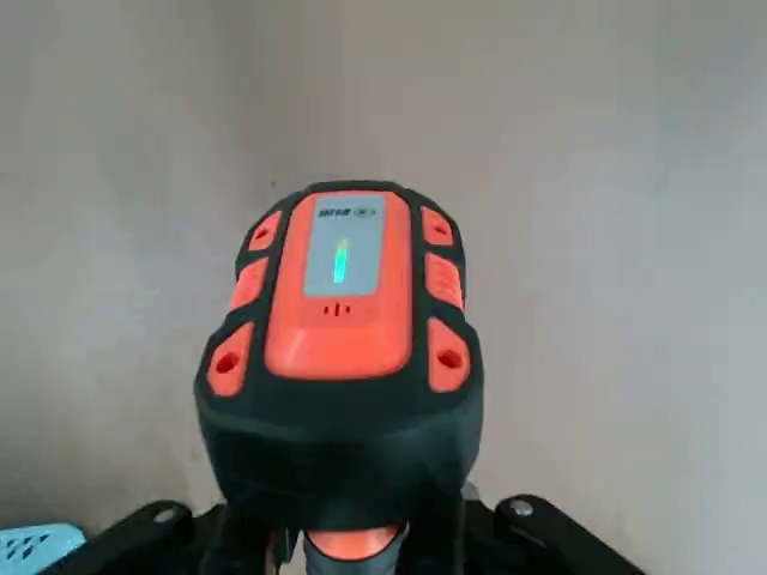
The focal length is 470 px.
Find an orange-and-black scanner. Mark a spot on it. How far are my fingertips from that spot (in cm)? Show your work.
Where the fingertips would meet: pixel (359, 452), depth ≈ 15.6 cm
Orange-and-black scanner: pixel (339, 380), depth ≈ 10.0 cm
Ahead = object depth − fingertip depth = 10.0 − 15.6 = -5.6 cm
Right of the fingertips ≈ -0.1 cm
Down from the fingertips ≈ -3.5 cm
Distance = √(ahead² + right² + down²) = √((-5.6)² + (-0.1)² + (-3.5)²) = 6.6 cm
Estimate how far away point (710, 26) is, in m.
0.356
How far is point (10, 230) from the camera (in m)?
0.437
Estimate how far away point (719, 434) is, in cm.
47.8
